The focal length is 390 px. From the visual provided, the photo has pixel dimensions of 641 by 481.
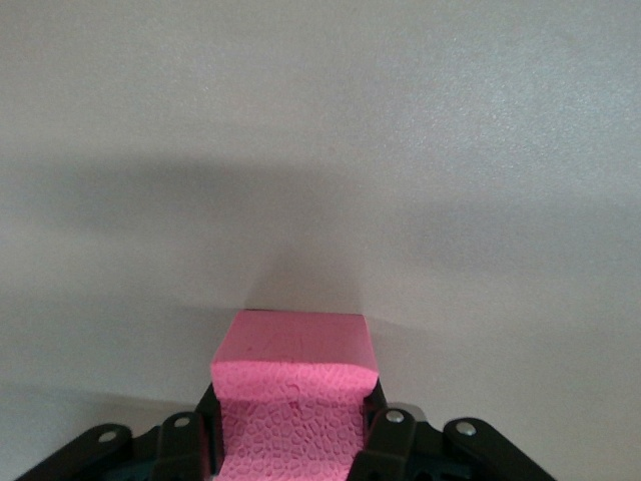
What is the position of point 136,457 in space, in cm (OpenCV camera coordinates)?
(-5.1, 5.9, 10.5)

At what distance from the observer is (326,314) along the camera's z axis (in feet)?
0.597

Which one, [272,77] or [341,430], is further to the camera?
[272,77]

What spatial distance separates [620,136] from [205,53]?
175 mm

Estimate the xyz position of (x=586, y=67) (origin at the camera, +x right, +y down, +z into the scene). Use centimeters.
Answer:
(10.5, -7.0, 15.3)

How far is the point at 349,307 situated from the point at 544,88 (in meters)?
0.124

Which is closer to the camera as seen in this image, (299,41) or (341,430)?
(341,430)

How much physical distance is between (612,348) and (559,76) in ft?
0.411

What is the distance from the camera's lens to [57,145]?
6.80 inches

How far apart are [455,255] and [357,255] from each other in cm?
4.4

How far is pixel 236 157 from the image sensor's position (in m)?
0.169

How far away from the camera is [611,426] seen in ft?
0.616

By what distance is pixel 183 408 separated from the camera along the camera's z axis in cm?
20.0

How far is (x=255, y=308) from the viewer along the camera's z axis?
18.5cm

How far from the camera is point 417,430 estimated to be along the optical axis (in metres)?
0.115

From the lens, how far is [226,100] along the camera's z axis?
16.4 cm

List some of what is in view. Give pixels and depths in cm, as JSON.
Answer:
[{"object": "bright pink-red block", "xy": [292, 366], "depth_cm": 12.9}]
